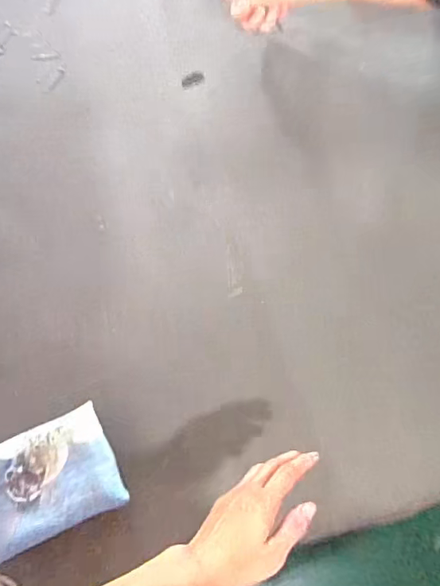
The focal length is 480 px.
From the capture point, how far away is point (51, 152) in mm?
659

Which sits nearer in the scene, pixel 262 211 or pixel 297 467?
pixel 297 467

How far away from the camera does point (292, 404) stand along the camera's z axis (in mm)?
615

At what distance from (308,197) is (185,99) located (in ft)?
0.761

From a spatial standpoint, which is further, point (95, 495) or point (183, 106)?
point (183, 106)

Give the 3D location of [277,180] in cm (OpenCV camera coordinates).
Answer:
(8.0, -15.7, 67.5)

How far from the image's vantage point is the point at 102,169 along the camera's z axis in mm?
661

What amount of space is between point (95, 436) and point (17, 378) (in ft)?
0.430

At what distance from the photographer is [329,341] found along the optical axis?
0.633 m

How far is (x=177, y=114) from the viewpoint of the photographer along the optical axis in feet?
2.272

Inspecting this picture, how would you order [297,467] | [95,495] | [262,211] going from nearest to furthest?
[297,467] → [95,495] → [262,211]

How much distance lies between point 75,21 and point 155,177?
0.285 m

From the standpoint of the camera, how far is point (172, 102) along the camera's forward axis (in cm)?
69.7

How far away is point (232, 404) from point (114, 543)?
21.3 centimetres

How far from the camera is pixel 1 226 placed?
0.621m

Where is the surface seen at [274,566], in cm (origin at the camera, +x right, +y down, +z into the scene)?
(4.4, 22.4, 41.2)

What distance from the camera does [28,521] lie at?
0.537 metres

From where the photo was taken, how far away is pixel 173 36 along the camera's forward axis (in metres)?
0.714

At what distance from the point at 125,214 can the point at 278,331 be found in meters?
0.257

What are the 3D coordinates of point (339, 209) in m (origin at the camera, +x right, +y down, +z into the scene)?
(0.165, -0.116, 0.674)

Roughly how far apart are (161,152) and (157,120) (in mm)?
53

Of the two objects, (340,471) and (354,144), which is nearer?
(340,471)

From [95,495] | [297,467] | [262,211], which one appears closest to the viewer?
[297,467]
